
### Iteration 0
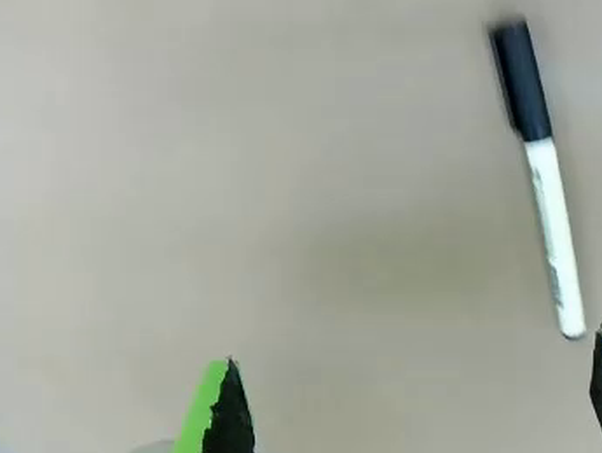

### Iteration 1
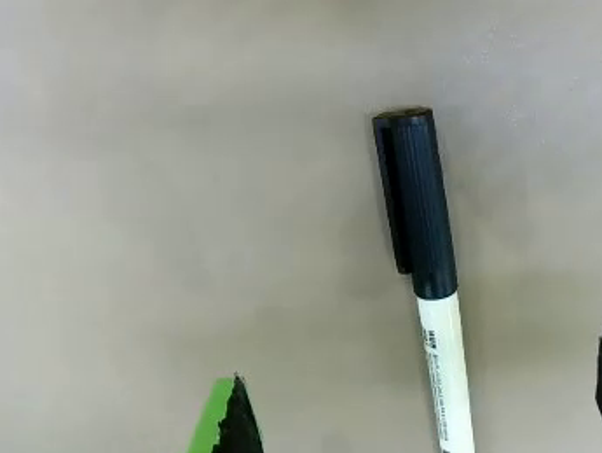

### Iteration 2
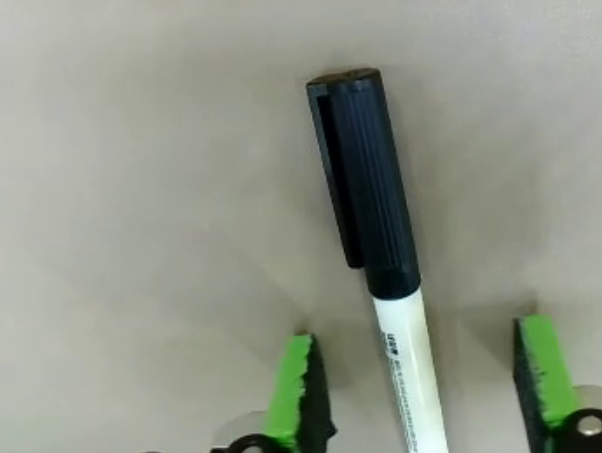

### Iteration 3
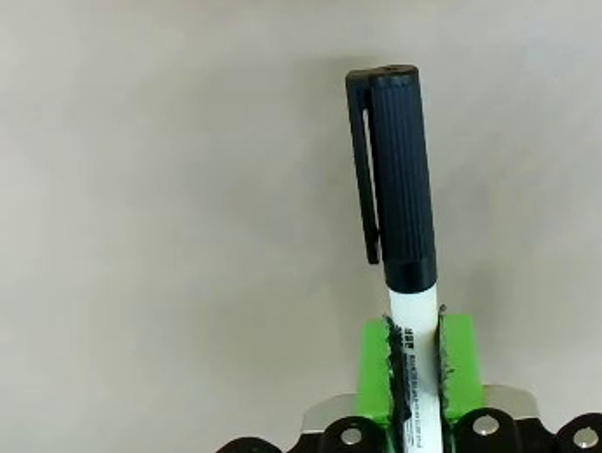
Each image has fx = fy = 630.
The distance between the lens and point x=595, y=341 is 18.7 centimetres.
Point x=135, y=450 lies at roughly 22.0 centimetres from the camera.
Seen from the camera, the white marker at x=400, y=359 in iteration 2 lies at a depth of 15.2 centimetres.
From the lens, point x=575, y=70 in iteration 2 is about 12.8 centimetres away.
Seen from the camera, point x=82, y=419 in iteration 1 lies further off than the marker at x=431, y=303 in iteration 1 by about 3.8 centimetres.
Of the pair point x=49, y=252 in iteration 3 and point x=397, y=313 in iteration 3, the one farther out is point x=49, y=252 in iteration 3.
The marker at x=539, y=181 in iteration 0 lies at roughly 24.1 centimetres from the camera.
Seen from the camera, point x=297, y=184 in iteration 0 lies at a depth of 28.1 centimetres.
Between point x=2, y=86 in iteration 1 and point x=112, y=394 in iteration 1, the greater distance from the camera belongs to point x=112, y=394 in iteration 1.
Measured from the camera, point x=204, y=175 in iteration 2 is 14.6 centimetres away.
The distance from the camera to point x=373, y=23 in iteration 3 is 16.0 centimetres.
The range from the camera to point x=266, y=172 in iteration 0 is 28.4 centimetres.
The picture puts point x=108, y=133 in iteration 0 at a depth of 30.6 centimetres.
